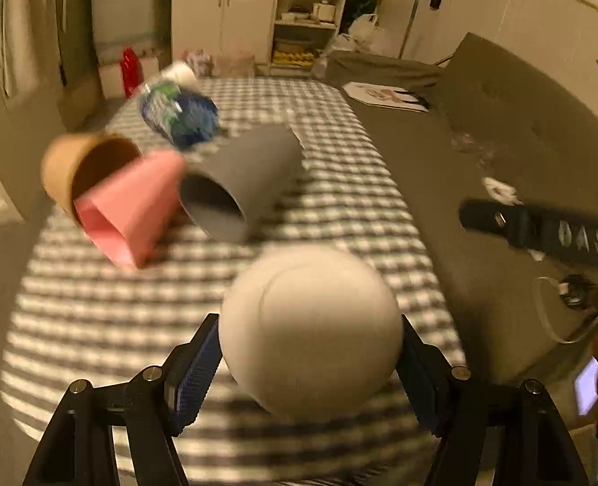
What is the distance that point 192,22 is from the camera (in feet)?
4.345

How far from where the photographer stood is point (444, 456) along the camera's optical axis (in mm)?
42

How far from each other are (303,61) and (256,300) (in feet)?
7.142

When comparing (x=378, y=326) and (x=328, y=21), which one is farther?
(x=328, y=21)

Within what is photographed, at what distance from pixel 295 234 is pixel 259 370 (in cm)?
16.4

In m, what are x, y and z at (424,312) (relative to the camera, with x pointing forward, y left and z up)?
(0.204, -0.102, -0.056)

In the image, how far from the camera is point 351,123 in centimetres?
38.9

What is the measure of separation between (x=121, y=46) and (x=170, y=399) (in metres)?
2.144

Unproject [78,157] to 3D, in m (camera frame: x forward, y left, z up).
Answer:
(0.156, 0.172, 0.067)

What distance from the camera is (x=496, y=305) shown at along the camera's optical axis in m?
0.475

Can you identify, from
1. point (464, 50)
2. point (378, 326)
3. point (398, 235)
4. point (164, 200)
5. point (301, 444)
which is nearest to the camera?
point (378, 326)

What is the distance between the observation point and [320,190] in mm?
280

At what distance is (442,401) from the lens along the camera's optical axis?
6.2cm

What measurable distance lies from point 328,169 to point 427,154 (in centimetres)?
63.2

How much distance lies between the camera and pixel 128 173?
18.7 cm

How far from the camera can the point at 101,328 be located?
0.162 m

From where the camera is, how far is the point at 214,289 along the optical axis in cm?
19.9

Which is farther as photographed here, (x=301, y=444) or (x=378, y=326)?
(x=301, y=444)

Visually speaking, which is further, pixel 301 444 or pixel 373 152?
pixel 373 152

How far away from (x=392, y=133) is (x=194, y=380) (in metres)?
0.914

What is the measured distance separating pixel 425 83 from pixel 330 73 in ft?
1.541

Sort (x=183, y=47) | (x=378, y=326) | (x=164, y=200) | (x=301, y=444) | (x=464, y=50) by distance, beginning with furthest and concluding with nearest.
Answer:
1. (x=183, y=47)
2. (x=464, y=50)
3. (x=164, y=200)
4. (x=301, y=444)
5. (x=378, y=326)

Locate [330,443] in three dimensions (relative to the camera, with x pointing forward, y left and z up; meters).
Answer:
(0.140, -0.019, -0.126)
